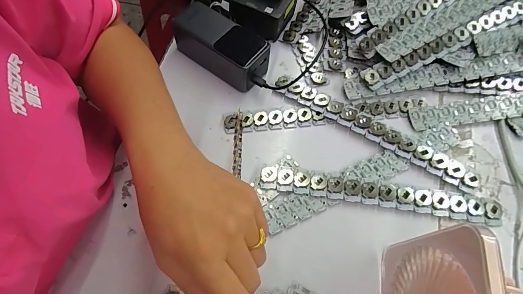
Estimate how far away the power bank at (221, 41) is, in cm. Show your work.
Edges: (176, 15), (265, 75)
Physical size ≈ 14.1 cm
Size in pixels = √((265 - 176)² + (75 - 15)²) = 107 px
Focal length ≈ 300 px
Distance = focal length × physical size / size in pixels = 300 × 14.1 / 107 = 39.5 cm
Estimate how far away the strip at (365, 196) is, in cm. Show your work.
Edges: (259, 176), (501, 214)
Physical size ≈ 26.4 cm
Size in pixels = √((501 - 259)² + (214 - 176)²) = 245 px
Distance = focal length × physical size / size in pixels = 300 × 26.4 / 245 = 32.3 cm
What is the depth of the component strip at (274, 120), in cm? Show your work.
Edges: (223, 124), (323, 115)
Physical size ≈ 12.6 cm
Size in pixels = √((323 - 223)² + (124 - 115)²) = 100 px
Distance = focal length × physical size / size in pixels = 300 × 12.6 / 100 = 37.8 cm
